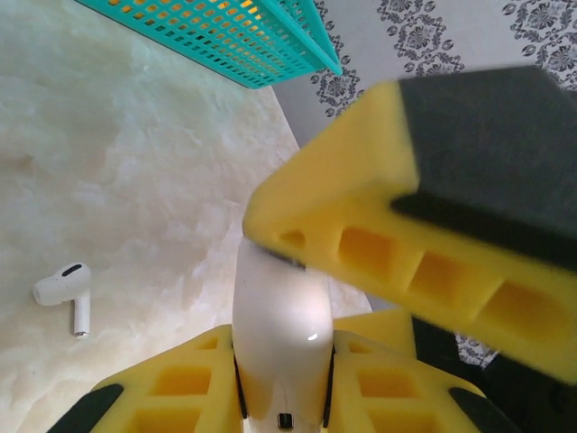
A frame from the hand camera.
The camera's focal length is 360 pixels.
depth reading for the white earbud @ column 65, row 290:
15.0 cm
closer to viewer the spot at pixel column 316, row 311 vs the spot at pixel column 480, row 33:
The spot at pixel column 316, row 311
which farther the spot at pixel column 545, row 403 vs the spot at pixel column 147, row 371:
The spot at pixel column 545, row 403
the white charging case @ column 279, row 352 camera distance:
6.6 cm
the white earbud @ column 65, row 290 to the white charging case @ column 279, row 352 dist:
12.5 cm
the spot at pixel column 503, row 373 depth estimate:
11.1 cm
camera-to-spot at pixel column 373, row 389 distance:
6.9 cm
